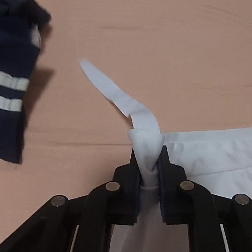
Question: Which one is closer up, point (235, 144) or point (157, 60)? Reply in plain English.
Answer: Between point (157, 60) and point (235, 144), the nearer to the camera turns out to be point (235, 144).

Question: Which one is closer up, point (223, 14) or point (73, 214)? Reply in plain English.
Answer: Between point (73, 214) and point (223, 14), the nearer to the camera turns out to be point (73, 214).

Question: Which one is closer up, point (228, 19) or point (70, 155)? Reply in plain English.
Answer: Between point (70, 155) and point (228, 19), the nearer to the camera turns out to be point (70, 155).

